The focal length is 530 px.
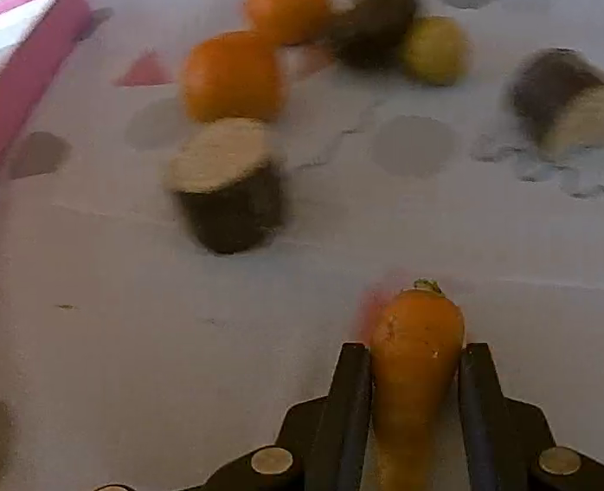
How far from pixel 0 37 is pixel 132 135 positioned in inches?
7.37

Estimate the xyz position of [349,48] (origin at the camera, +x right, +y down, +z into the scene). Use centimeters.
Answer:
(1.6, -7.6, 19.6)

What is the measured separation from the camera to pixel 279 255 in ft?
0.530

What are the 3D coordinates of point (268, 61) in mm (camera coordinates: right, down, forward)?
(-14, -65, 183)

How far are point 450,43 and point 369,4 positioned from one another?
0.117ft

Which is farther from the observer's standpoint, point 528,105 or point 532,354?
point 528,105

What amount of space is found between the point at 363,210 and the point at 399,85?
0.213 ft

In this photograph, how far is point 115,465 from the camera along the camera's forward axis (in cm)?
12.9

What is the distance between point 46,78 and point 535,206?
0.242 m

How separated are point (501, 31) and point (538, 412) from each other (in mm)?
182

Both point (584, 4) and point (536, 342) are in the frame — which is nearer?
point (536, 342)

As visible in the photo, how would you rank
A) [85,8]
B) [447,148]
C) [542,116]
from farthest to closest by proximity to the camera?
[85,8] > [447,148] > [542,116]

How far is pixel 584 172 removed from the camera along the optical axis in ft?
0.517

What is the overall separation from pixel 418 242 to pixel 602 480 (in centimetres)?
9.7

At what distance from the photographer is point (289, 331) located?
0.477 ft

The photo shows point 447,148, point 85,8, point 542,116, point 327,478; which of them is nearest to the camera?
point 327,478

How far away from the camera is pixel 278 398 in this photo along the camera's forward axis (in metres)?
0.134

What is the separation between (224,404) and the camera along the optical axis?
0.443 feet

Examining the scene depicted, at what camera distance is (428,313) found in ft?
0.386

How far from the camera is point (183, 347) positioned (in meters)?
0.147

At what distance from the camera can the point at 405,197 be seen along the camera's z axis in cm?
16.6

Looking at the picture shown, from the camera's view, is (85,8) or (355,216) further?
(85,8)

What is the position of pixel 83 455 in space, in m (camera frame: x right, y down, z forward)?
(-0.063, 0.058, 0.132)
